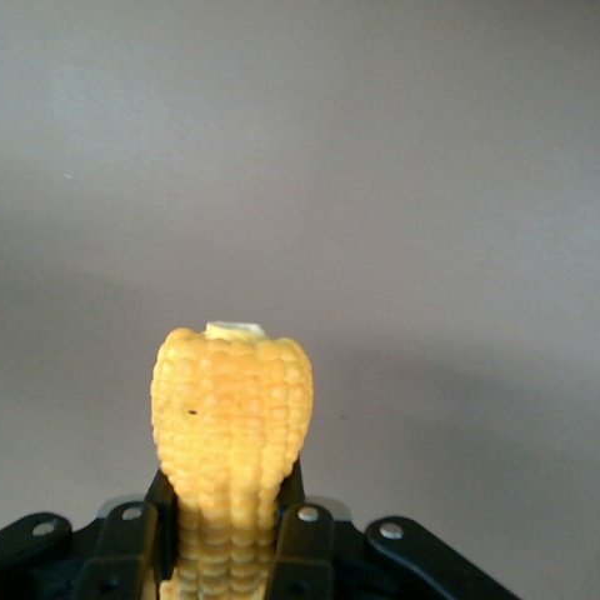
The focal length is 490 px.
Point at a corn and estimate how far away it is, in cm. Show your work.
Pixel: (231, 390)
Endpoints: (160, 461), (295, 461)
Span in the image = 295 - 160 = 135 px
Real span ~ 3.7 cm
Depth = focal length * real span / span in the image = 490 * 3.7 / 135 = 13.4 cm
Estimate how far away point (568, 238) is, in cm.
33.4
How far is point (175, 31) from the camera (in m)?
0.339
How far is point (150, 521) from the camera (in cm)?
11.5
